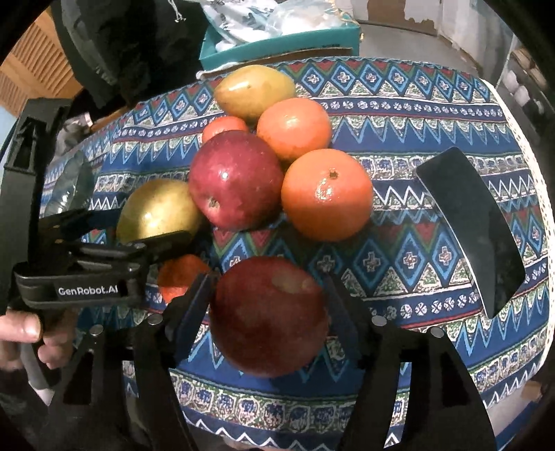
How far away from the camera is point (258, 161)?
0.449 feet

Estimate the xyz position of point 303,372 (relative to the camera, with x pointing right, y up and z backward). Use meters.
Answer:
(0.025, -0.106, -0.125)

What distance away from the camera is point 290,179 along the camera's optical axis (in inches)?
5.56

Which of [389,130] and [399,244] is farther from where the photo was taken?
[389,130]

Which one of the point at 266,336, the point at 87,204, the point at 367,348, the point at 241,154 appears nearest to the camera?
the point at 367,348

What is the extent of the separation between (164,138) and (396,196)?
277 mm

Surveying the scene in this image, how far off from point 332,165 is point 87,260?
15.5 cm

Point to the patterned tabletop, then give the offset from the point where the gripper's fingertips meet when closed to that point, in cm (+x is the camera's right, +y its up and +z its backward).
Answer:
[416, 115], offset (16.6, 16.0, -4.5)

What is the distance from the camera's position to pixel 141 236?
144 millimetres

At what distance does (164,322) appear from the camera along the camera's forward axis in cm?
7.2

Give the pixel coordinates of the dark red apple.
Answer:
(269, 316)

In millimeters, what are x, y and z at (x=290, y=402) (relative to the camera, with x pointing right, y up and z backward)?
(16, -126, -112)

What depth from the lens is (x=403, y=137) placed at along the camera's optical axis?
0.175m

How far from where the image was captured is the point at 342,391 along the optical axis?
11.0cm

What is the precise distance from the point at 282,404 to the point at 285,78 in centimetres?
27.7

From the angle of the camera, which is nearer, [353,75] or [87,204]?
[353,75]

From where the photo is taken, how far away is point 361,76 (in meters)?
0.191

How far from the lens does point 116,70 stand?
0.363m

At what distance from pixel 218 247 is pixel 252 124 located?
0.123 metres
